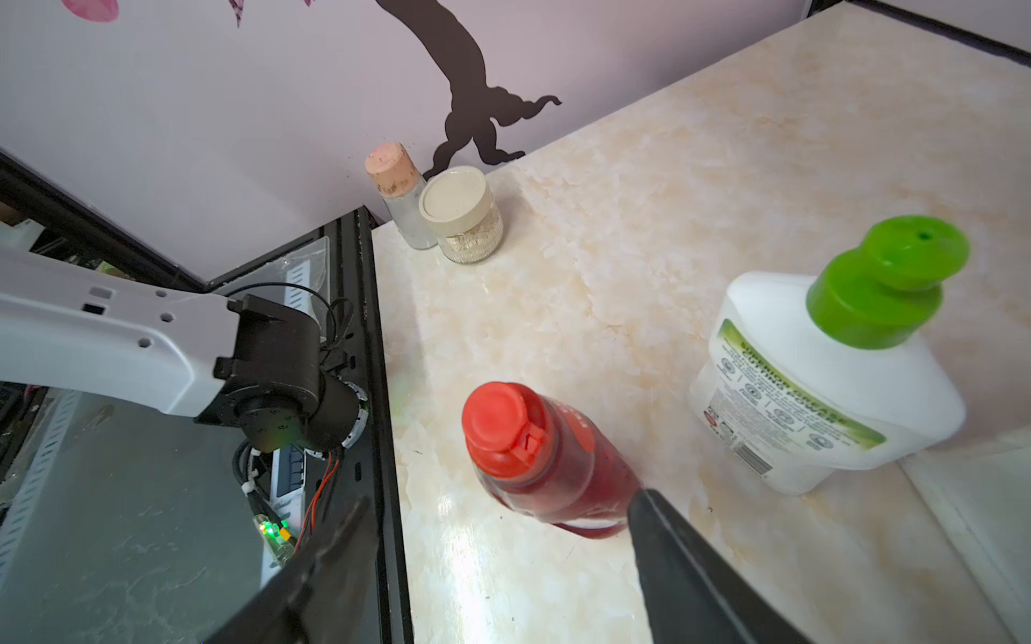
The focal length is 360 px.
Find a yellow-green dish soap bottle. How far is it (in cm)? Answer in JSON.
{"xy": [821, 390], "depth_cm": 14.9}
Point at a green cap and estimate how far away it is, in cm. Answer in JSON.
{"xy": [875, 293], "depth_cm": 11.7}
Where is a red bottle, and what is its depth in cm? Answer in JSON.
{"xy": [553, 468], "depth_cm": 12.4}
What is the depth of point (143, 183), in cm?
45.7
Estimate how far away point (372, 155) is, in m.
0.400
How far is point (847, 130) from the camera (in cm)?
37.5
